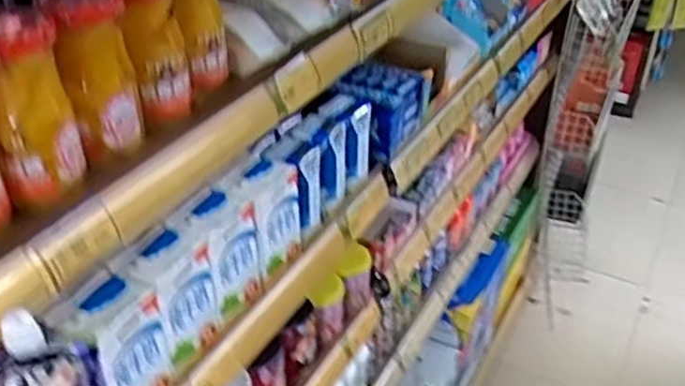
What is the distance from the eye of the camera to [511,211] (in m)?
1.737

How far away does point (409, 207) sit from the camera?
1050mm

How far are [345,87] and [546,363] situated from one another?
135.4cm

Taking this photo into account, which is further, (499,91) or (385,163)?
(499,91)

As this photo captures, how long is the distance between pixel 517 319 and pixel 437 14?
3.883ft

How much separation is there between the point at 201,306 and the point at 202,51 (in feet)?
0.696

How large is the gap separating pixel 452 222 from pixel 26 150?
941mm

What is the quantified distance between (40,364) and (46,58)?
19.6 centimetres

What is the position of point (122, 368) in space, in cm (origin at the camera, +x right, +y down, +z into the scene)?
(-16.2, 13.0, 55.0)

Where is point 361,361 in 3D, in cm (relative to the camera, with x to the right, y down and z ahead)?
(2.8, 24.4, 106.2)

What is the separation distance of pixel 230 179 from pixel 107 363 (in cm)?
20.9

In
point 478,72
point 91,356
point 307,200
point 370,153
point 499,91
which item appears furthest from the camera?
point 499,91

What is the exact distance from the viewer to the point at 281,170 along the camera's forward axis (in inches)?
26.59

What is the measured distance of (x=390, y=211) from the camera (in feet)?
3.361

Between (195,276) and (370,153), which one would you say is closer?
(195,276)

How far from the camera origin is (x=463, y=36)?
1090mm

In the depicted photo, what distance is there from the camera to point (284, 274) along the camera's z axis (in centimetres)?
73.9

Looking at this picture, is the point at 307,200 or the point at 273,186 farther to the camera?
the point at 307,200

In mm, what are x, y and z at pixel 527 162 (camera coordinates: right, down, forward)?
(446, -73, 1762)

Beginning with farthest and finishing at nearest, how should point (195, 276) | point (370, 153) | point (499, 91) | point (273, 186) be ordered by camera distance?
1. point (499, 91)
2. point (370, 153)
3. point (273, 186)
4. point (195, 276)

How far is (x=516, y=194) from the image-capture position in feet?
5.706

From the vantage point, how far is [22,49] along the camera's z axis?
0.464 m

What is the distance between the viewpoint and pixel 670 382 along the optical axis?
77.16 inches
